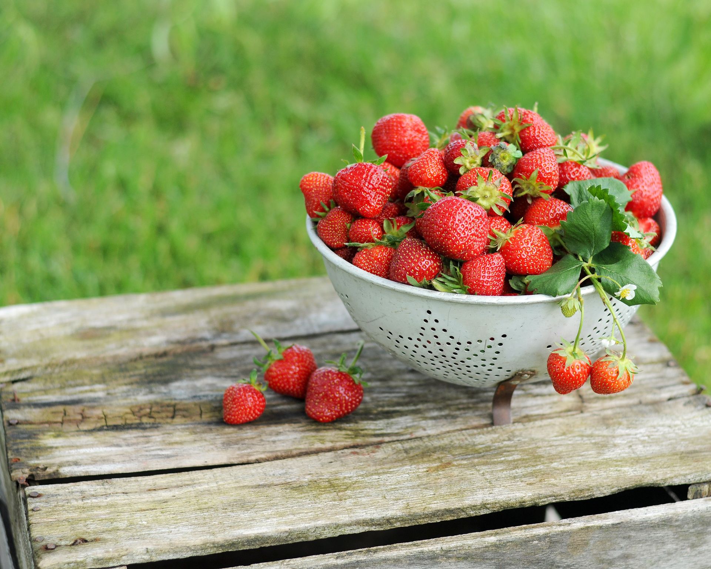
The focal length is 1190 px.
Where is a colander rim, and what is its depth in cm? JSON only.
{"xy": [488, 300], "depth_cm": 69.0}
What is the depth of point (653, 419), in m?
0.80
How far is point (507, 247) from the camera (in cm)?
70.3
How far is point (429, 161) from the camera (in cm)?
72.9
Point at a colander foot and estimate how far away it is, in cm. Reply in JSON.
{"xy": [506, 398], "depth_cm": 79.1}
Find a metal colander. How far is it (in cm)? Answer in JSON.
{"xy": [474, 319], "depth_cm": 70.8}
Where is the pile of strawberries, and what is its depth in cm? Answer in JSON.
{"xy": [467, 200], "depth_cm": 69.7}
